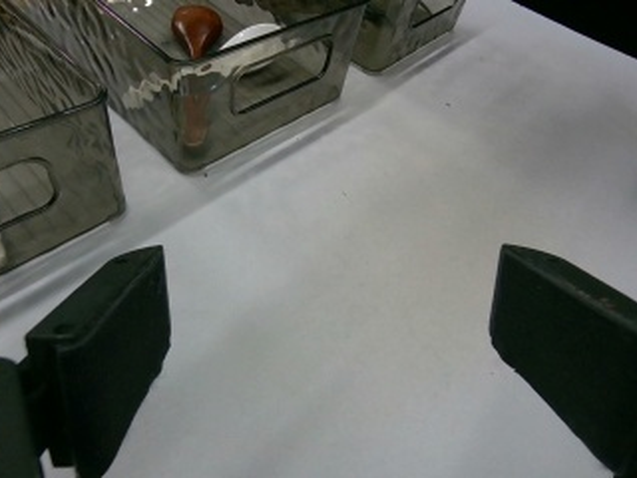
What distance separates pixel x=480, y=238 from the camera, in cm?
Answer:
~28.0 cm
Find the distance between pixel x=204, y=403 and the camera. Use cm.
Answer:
~18.7 cm
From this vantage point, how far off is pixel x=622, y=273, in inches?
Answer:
~11.2 in
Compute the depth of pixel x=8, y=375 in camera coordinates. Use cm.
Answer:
~5.9 cm
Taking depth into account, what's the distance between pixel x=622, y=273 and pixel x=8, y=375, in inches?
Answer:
~12.9 in
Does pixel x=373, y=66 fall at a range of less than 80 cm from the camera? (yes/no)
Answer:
yes
